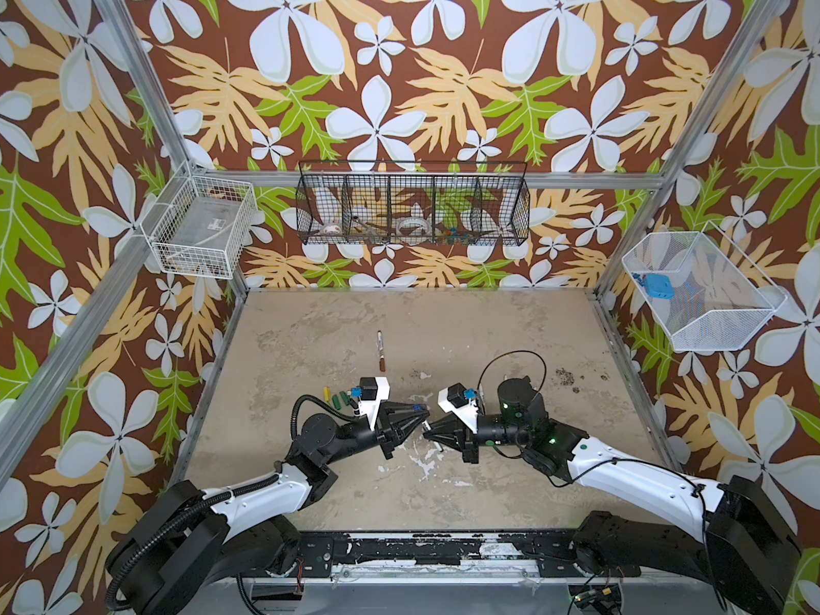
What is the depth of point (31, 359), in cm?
54.4
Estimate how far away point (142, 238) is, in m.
0.740
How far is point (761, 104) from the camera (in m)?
0.710
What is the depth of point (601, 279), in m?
1.226
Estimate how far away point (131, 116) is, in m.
0.754
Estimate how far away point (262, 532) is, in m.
0.610
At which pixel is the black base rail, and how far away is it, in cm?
(501, 554), 76.5 cm
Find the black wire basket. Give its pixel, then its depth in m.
(390, 202), 0.983 m
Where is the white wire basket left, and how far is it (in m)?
(201, 227), 0.869 m
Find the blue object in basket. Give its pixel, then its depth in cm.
(658, 285), 87.3 cm
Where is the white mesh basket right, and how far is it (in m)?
(720, 301), 0.787 m
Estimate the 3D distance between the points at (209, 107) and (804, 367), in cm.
123.7
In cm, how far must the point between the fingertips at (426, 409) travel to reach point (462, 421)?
7.7
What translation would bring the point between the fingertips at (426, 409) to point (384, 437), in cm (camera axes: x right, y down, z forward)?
-7.4, 3.3, -6.4
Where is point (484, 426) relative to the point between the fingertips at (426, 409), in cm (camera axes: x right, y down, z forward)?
10.2, 2.3, -3.0
